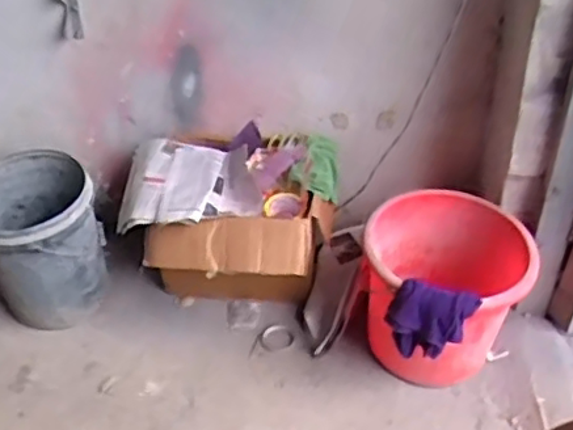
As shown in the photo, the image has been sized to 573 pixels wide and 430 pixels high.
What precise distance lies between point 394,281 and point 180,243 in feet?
1.676

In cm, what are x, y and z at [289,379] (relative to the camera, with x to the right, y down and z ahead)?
(0.6, 41.5, 185.2)

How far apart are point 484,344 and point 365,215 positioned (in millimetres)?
606

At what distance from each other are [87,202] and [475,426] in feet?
3.525

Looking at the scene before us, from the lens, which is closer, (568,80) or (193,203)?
(568,80)

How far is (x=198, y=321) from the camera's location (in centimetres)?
197.2

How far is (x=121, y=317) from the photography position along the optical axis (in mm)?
2012

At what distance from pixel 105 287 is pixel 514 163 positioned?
115.8 cm

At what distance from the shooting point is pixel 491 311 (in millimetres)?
1609

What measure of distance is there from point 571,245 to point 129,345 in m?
1.154

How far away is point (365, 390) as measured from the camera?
1832 mm

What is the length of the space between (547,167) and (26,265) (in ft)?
4.200

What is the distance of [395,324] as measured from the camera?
1.569 metres

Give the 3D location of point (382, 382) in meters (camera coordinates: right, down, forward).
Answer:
(0.239, 0.419, 1.855)

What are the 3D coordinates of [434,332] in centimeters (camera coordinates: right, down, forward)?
(31.6, 25.0, 158.4)

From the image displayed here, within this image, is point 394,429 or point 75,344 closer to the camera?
point 394,429

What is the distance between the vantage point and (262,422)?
1.766 meters

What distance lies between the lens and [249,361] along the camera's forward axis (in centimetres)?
188.4

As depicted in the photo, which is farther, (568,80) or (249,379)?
(249,379)

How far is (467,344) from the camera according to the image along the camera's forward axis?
170.9 cm

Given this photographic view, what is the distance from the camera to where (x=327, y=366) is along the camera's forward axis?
1.874 metres
